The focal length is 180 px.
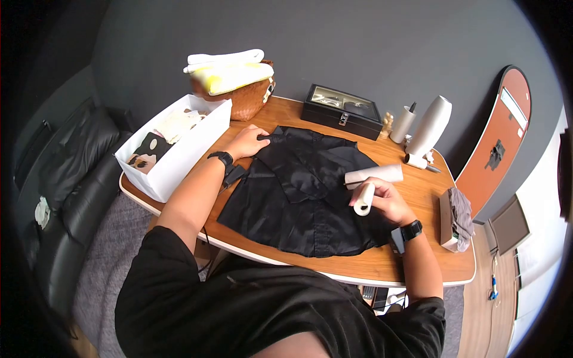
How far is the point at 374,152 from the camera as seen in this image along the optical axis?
62.8 centimetres

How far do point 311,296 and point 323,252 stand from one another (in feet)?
0.428

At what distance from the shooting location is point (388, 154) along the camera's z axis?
24.98 inches

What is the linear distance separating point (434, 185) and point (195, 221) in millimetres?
815

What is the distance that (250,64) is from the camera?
1.639 feet

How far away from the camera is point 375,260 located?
37.6 centimetres

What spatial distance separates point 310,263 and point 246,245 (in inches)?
5.52

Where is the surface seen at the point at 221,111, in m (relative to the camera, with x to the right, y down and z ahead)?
(-0.229, -0.204, 0.539)

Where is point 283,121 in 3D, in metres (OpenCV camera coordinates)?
(-0.034, -0.203, 0.676)

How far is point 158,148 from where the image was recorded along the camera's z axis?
16.66 inches

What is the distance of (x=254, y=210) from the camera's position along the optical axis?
1.383ft

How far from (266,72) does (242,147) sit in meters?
0.263

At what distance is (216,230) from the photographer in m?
0.373

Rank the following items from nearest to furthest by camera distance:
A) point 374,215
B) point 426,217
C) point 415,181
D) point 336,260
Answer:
point 336,260
point 374,215
point 426,217
point 415,181

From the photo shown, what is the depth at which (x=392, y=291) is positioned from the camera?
734 millimetres

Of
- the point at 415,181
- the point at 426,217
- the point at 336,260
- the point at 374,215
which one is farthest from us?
the point at 415,181

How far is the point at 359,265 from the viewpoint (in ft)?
1.196

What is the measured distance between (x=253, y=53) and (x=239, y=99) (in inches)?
6.98

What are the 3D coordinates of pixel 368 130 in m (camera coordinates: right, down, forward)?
(0.307, -0.179, 0.688)

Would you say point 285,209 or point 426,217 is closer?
point 285,209

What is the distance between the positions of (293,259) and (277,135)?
0.399 m

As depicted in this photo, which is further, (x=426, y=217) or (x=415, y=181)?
(x=415, y=181)

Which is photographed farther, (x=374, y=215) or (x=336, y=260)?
(x=374, y=215)
